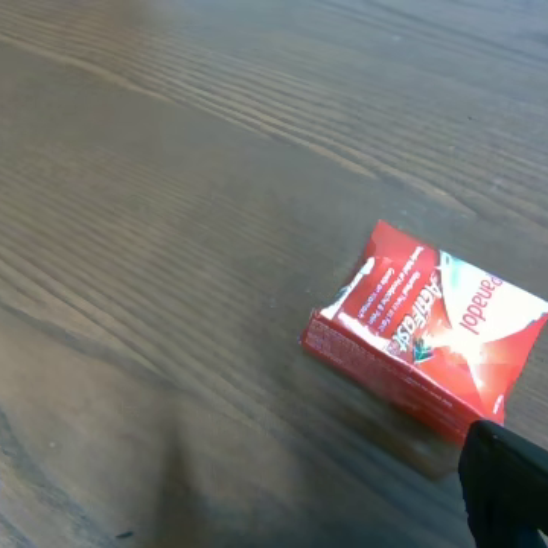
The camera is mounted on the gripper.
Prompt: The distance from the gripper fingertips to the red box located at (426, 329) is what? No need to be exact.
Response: 139 mm.

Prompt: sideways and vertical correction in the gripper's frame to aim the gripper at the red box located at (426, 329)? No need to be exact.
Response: Right by 88 mm and down by 37 mm.

